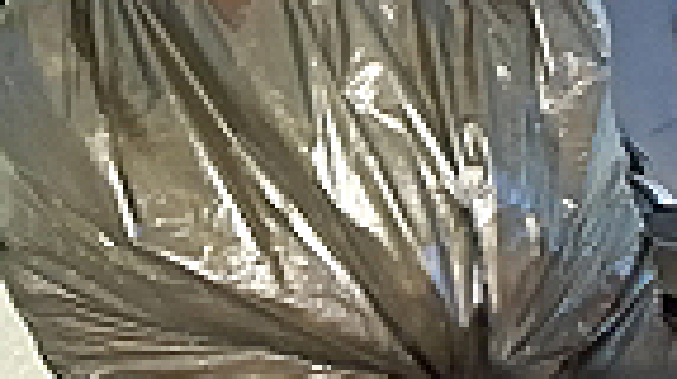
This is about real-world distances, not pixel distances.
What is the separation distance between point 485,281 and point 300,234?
5.7cm

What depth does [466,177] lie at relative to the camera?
124 millimetres

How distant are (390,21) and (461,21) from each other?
0.076 ft

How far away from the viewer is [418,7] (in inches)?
5.11

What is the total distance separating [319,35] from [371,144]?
3.7 centimetres

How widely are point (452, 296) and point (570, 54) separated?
0.09 meters

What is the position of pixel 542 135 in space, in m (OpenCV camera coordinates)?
(0.065, -0.017, 0.134)

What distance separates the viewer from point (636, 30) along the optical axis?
0.49m

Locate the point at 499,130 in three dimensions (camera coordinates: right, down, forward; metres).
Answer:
(0.049, -0.018, 0.128)

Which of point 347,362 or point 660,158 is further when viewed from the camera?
point 660,158

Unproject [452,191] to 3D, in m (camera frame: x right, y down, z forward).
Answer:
(0.033, 0.001, 0.124)

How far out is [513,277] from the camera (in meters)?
0.13

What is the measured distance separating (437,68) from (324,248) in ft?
0.21

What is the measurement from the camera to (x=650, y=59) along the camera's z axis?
0.49m

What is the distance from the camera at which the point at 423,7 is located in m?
0.13

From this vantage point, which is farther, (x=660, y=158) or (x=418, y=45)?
(x=660, y=158)

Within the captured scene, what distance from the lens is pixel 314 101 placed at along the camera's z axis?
129 mm

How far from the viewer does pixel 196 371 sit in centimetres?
15.3

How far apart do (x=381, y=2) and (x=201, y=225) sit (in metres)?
0.09

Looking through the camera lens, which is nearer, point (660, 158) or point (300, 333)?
point (300, 333)

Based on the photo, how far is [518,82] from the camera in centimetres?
13.3
